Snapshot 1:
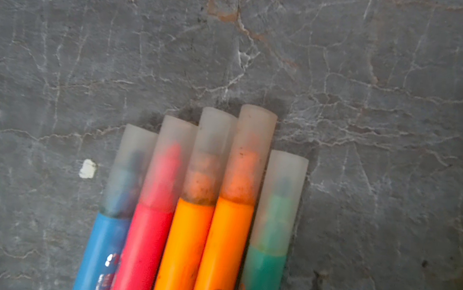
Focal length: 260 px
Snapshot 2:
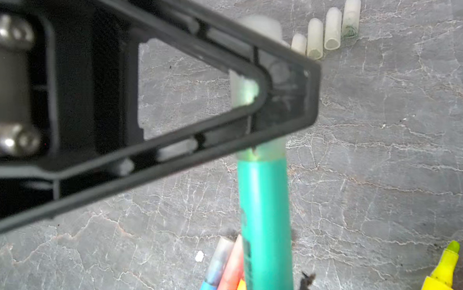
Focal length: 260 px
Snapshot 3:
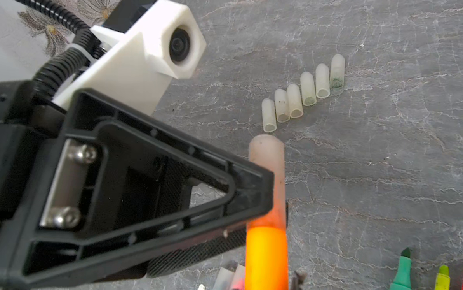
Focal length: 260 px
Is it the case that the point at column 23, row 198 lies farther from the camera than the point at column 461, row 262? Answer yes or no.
No.
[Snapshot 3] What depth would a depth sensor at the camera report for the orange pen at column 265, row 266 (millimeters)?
I'd estimate 85 mm.
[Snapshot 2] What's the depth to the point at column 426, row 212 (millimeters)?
That's 166 mm.
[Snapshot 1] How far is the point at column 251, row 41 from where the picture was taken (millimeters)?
Roughly 119 mm from the viewpoint.
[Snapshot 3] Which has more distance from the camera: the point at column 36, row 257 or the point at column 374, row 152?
The point at column 374, row 152, by depth.
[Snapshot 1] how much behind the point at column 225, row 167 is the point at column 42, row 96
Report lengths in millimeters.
The point at column 42, row 96 is 37 mm farther back.
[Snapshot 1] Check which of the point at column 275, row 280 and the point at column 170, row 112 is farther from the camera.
The point at column 170, row 112 is more distant.
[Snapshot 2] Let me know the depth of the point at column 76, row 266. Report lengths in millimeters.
325 mm from the camera.
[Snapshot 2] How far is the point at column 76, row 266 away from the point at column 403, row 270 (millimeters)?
Approximately 339 mm.
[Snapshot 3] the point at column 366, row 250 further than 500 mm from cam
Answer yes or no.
No.
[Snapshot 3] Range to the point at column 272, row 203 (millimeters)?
Estimated at 93 mm.
